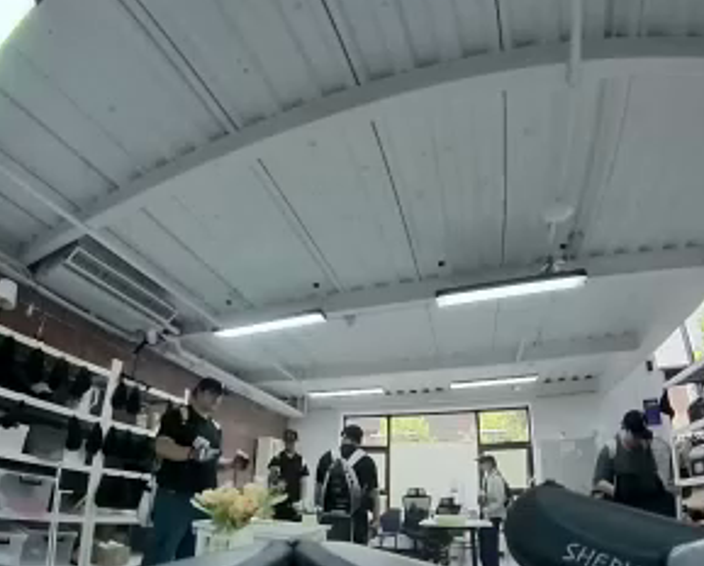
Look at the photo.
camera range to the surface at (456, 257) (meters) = 3.30
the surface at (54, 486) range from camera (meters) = 1.93
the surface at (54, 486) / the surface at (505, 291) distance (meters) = 3.92
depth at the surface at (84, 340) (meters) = 3.14
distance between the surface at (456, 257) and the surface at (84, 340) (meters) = 3.74
